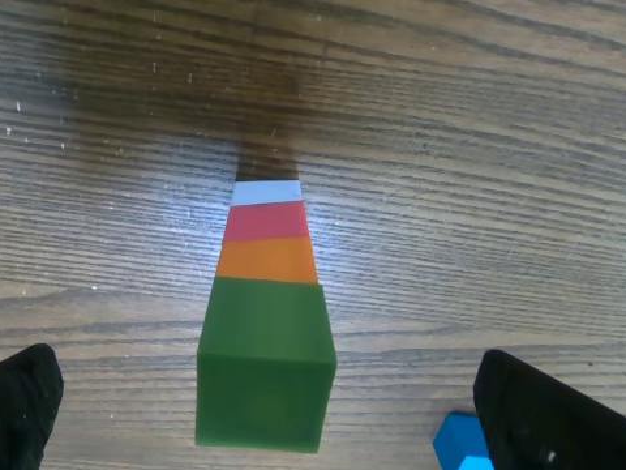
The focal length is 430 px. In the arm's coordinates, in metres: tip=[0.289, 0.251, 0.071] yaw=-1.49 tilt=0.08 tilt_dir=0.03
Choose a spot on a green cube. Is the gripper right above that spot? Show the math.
Green cube: at (265, 347)
Spot straight below the gripper: (266, 370)
Error right in the image ~ 0.000 m
Error up in the image ~ 0.016 m
Image right, in the arm's axes = (cos(yaw), sin(yaw)) = (cos(-1.49), sin(-1.49)) = (0.081, -0.997)
Image up, in the arm's axes = (-sin(yaw), cos(yaw)) = (0.997, 0.081)
Move = error right * image right + error up * image up = 0.000 * (0.081, -0.997) + 0.016 * (0.997, 0.081) = (0.016, 0.001) m
Goal = tip + move = (0.289, 0.251) + (0.016, 0.001) = (0.305, 0.252) m
Distance to move = sqrt(0.016**2 + 0.001**2) = 0.016 m
Lined up (within 0.02 m)? 0.016 < 0.02, so yes
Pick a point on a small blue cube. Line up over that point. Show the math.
Small blue cube: at (459, 444)
Spot straight below the gripper: (266, 370)
Error right in the image ~ 0.099 m
Error up in the image ~ -0.112 m
Image right, in the arm's axes = (cos(yaw), sin(yaw)) = (cos(-1.49), sin(-1.49)) = (0.081, -0.997)
Image up, in the arm's axes = (-sin(yaw), cos(yaw)) = (0.997, 0.081)
Move = error right * image right + error up * image up = 0.099 * (0.081, -0.997) + (-0.112) * (0.997, 0.081) = (-0.104, -0.108) m
Goal = tip + move = (0.289, 0.251) + (-0.104, -0.108) = (0.185, 0.143) m
Distance to move = sqrt((-0.104)**2 + (-0.108)**2) = 0.150 m
Lined up to begin with (within 0.02 m)? 0.150 >= 0.02, so no
